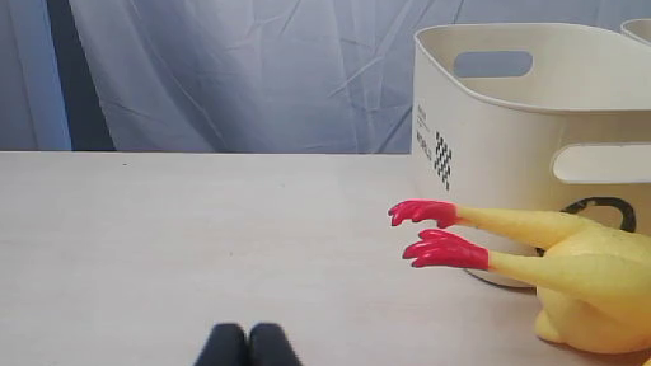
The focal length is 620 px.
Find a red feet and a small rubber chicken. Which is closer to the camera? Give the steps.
Red feet: pixel (417, 210), depth ≈ 39.1 cm
Small rubber chicken: pixel (590, 276), depth ≈ 35.4 cm
Depths: 35.4 < 39.1
Closer: small rubber chicken
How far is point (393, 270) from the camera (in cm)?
49.1
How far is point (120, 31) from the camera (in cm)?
89.8
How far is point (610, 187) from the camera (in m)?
0.415
